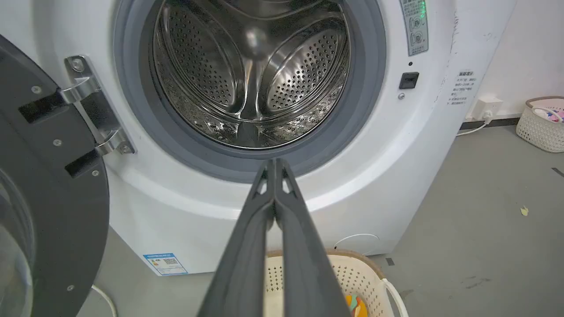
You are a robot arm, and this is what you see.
[request] Estimate how far point [164, 89] lies from point [502, 118] in the physical scene.
[reply] 148.4 centimetres
[request] Judging by depth only, is point [234, 146] nearer to the viewer than point [187, 295]? Reply YES or NO.
[reply] YES
[request] Work out how far point [474, 77] is from the camera's viewpoint.
[reply] 28.0 centimetres
[request] Compute the depth of point [123, 80] in camera coordinates.
[reply] 27.2 centimetres
[request] How much distance separates the camera from point [164, 89]?
[reply] 35.2 centimetres
[request] I'd like to know which is nearer the camera: point [105, 204] or point [502, 118].
[reply] Point [105, 204]
